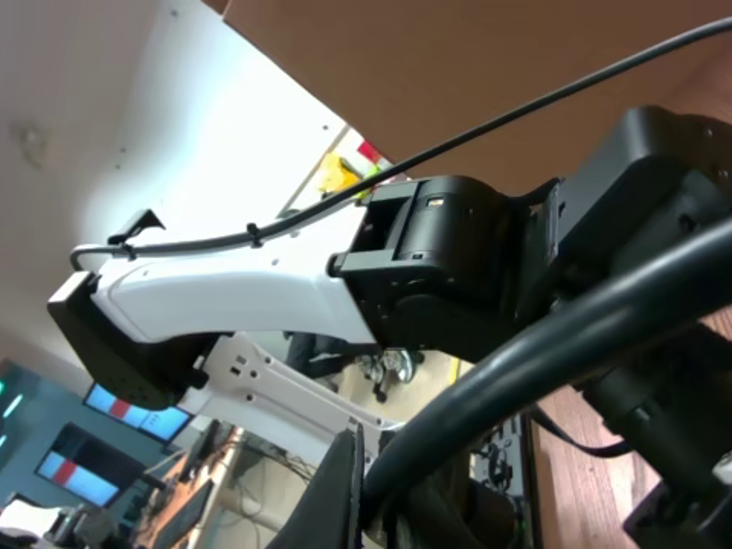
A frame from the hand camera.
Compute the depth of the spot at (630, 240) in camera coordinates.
18.0 centimetres

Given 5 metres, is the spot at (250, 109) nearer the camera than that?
yes

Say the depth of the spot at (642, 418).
20.4 centimetres

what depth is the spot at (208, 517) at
133.2 centimetres

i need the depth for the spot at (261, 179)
269.9 centimetres

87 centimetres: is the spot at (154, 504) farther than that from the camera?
yes

